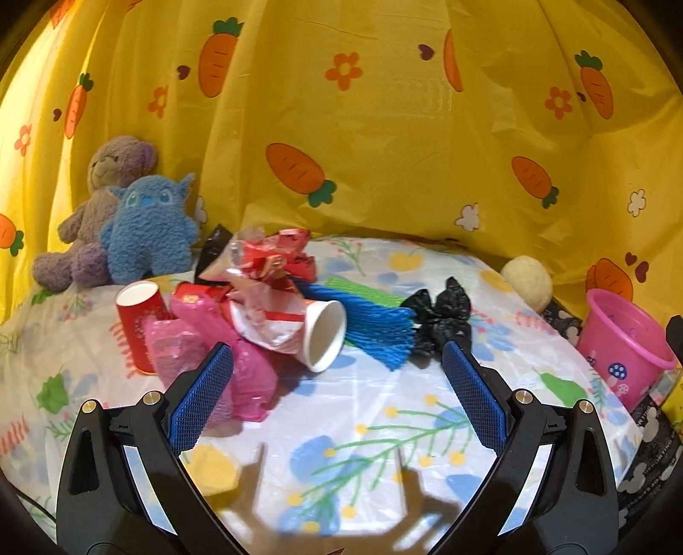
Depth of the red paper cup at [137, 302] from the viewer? Roughly 188 mm.
